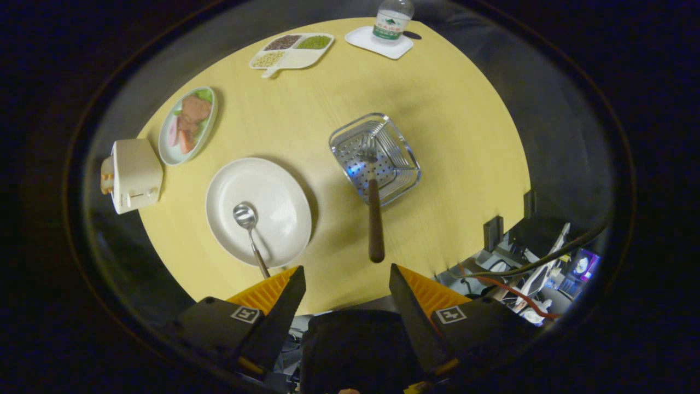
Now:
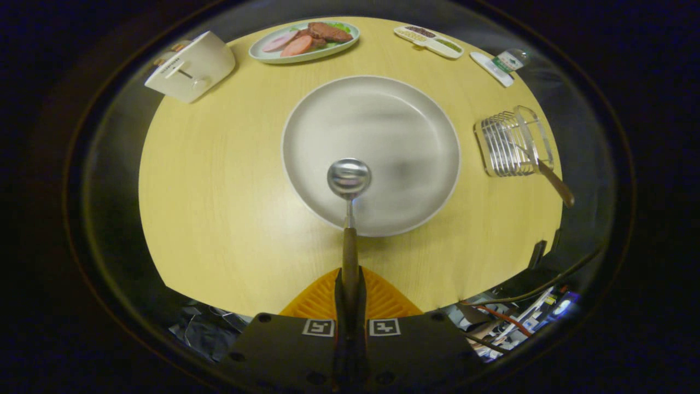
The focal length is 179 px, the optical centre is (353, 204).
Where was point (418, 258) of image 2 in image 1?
[321, 270]
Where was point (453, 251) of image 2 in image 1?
[349, 262]
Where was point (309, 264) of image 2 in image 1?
hidden
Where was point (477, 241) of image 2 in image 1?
hidden
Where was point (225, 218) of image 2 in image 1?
[213, 266]
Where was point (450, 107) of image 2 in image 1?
[306, 139]
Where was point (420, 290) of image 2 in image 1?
[339, 289]
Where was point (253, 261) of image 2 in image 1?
[238, 286]
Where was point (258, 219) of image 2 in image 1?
[228, 264]
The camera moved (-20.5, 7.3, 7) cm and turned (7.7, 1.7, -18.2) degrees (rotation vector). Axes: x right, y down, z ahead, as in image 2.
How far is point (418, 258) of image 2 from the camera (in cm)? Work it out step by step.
Same point in image 1: (321, 270)
Lens distortion: too large to triangulate
Depth ~ 22.1 cm
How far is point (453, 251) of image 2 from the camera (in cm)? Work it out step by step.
Same point in image 1: (349, 262)
Lens distortion: too large to triangulate
Depth ~ 22.4 cm
